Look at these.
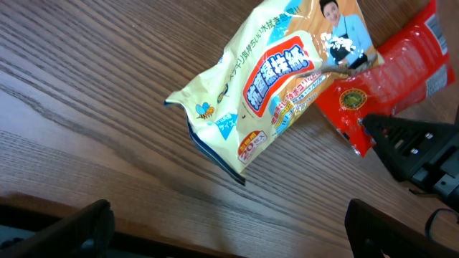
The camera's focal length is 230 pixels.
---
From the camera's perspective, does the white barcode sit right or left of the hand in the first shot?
Right.
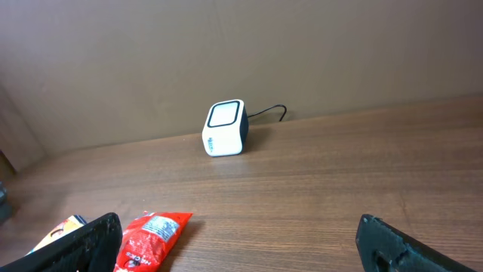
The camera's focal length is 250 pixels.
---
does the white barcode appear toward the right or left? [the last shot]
Left.
